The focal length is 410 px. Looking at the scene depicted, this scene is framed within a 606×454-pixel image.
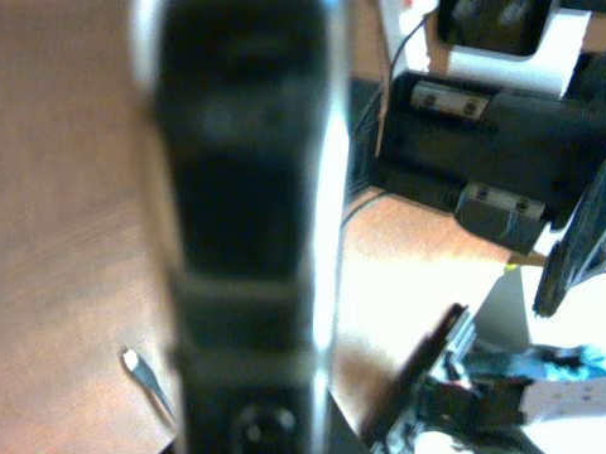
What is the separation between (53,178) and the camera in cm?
24.2

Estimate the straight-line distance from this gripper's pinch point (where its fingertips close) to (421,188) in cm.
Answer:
16.9

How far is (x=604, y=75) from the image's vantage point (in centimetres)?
22.9

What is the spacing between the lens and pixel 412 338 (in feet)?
1.92

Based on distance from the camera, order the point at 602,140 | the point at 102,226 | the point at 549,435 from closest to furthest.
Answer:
the point at 602,140
the point at 102,226
the point at 549,435

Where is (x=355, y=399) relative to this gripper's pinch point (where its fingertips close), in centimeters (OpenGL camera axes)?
(6.7, -16.8, -38.7)

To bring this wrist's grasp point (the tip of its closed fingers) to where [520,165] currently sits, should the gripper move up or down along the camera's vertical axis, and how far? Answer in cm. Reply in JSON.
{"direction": "up", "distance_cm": 6.4}

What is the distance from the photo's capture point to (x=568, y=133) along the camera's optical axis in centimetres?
18.7

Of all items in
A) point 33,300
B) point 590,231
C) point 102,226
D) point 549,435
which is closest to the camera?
point 590,231

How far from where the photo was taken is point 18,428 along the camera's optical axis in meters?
0.22

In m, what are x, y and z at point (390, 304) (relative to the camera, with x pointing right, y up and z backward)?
(0.113, -0.101, -0.541)

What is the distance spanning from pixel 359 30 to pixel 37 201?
39.9 cm

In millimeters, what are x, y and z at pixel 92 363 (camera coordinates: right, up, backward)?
(-136, -89, -256)

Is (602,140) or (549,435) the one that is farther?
(549,435)

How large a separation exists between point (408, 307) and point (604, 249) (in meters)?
0.41

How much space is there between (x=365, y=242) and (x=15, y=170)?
36.5 centimetres

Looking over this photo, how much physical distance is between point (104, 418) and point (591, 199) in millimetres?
292

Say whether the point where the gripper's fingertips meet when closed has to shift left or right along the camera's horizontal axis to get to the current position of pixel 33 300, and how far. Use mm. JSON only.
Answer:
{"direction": "left", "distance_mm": 152}

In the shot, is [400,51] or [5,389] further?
[400,51]

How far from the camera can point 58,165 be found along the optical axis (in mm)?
244

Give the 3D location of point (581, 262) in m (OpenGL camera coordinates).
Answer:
(0.097, -0.013, -0.147)

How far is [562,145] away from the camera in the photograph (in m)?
0.19

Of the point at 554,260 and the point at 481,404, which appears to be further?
the point at 481,404

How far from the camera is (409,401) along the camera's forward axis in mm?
552

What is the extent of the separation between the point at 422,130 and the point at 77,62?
217mm

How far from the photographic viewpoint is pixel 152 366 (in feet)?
0.94

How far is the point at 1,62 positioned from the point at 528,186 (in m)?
0.29
